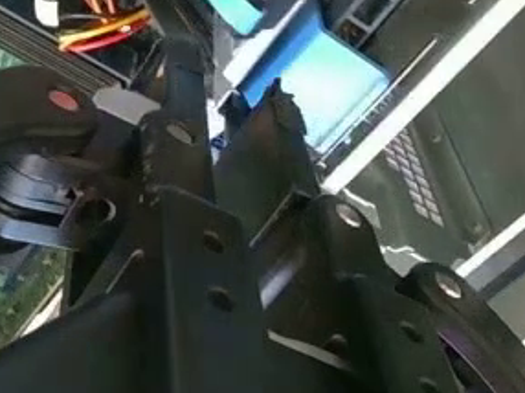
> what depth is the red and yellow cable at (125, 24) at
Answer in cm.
25.4 cm
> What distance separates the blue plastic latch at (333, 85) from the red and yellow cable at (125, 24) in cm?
10.0 cm
